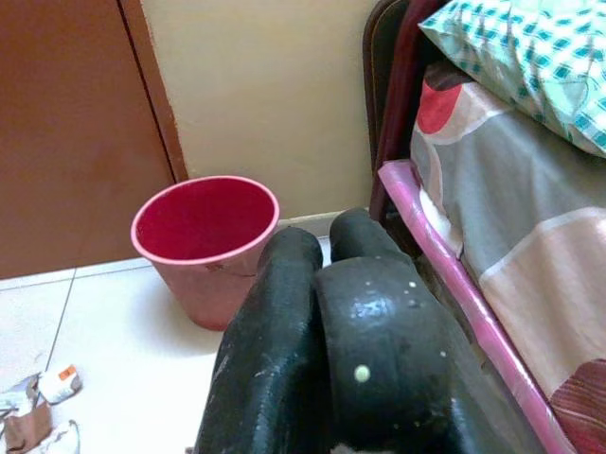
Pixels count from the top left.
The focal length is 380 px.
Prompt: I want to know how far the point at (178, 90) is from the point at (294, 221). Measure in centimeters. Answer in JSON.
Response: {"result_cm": 44.5}

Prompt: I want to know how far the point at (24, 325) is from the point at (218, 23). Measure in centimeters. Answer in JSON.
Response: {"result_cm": 82.5}

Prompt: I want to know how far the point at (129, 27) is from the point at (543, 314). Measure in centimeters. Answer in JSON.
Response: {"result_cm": 78.0}

